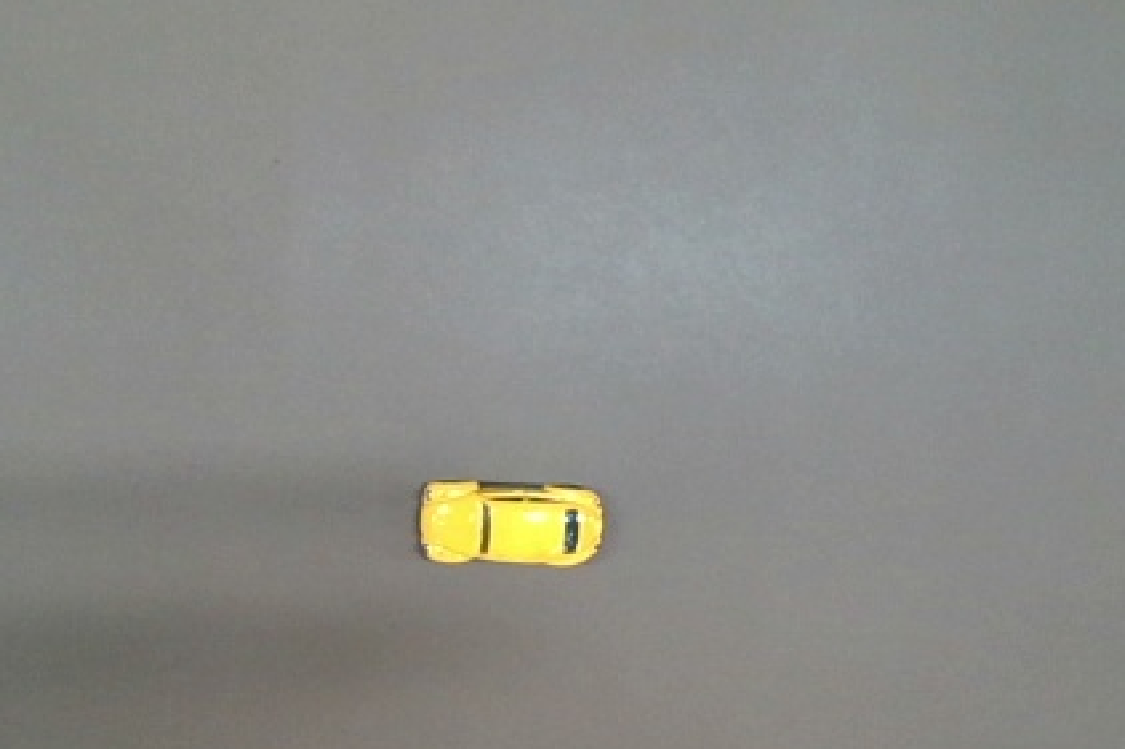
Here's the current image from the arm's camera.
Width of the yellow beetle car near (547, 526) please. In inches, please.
1.7
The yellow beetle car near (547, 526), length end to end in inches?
4.1
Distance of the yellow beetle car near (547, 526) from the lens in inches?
23.4
